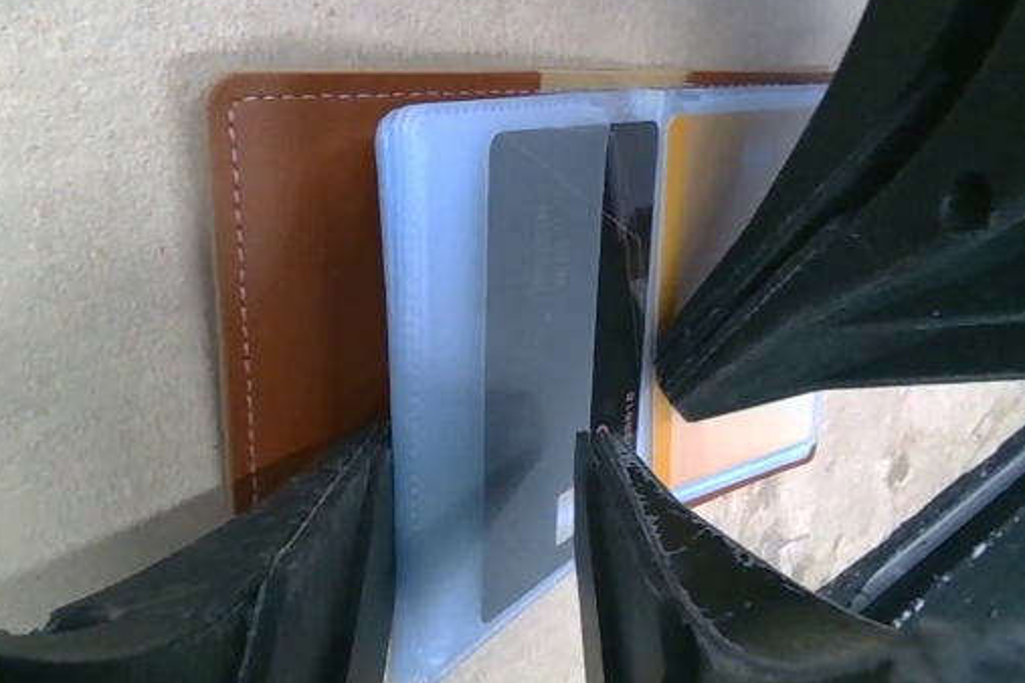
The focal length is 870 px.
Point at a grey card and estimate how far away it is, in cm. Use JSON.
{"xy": [548, 160], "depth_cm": 14.0}
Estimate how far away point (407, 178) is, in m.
0.12
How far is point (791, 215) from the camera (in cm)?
14.7
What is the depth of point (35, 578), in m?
0.13
